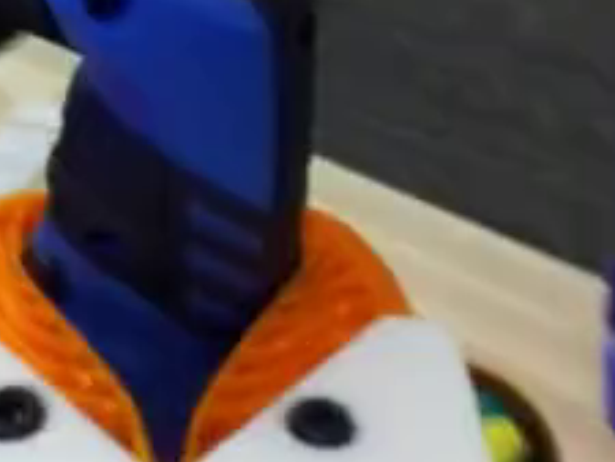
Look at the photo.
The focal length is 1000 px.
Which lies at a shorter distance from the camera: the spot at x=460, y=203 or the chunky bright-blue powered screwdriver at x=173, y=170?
The chunky bright-blue powered screwdriver at x=173, y=170
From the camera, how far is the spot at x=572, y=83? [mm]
Approximately 2285 millimeters
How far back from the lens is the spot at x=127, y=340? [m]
Approximately 0.159 meters
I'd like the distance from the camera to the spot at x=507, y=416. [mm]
Approximately 506 millimeters
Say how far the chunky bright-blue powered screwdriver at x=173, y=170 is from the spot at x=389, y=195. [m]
Approximately 0.644 meters
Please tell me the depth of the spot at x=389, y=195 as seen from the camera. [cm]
Approximately 79.1 centimeters
